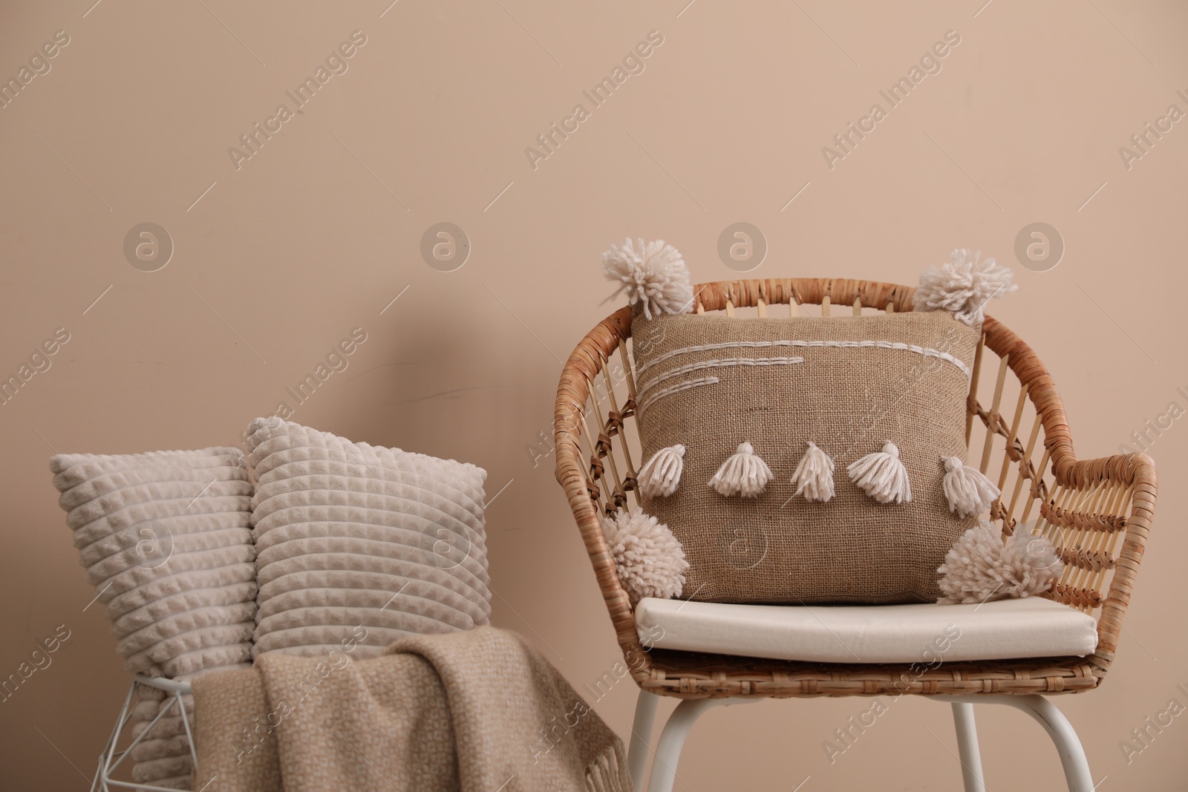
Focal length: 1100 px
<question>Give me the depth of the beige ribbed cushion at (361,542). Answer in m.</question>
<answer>1.25</answer>
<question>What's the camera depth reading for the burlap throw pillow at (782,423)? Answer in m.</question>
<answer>1.31</answer>
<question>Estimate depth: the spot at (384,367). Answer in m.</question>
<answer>1.57</answer>
